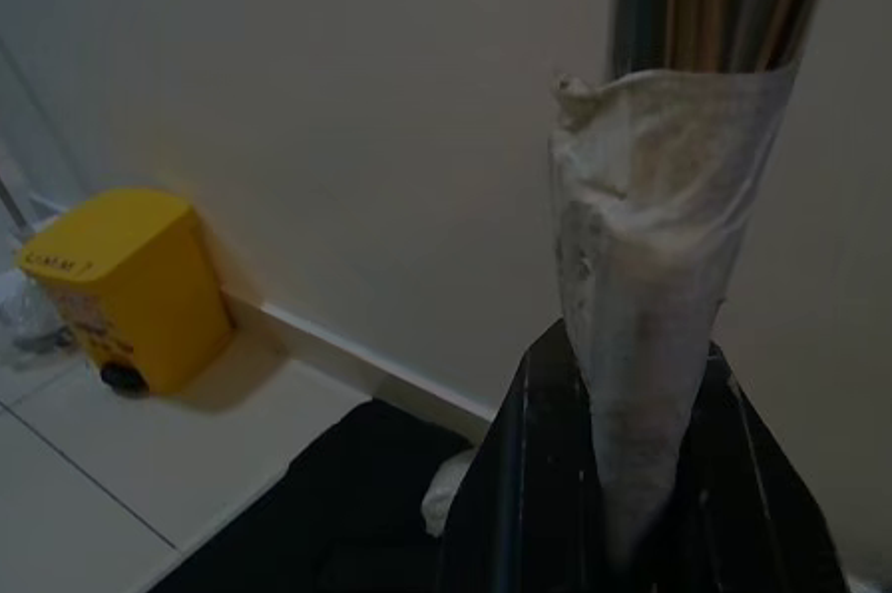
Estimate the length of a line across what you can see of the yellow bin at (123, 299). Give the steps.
True size ≈ 20.2 cm
Edges: (76, 335), (200, 242)
Size in pixels = √((200 - 76)² + (335 - 242)²) = 155 px
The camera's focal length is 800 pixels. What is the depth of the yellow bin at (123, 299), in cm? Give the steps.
Depth = focal length · true size / size in pixels = 800 · 20.2 / 155 = 104.3 cm
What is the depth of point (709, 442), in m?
0.071
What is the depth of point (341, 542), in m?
0.868
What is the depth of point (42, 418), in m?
1.061
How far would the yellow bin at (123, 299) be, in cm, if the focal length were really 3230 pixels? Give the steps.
Depth = focal length · true size / size in pixels = 3230 · 20.2 / 155 = 420.9 cm
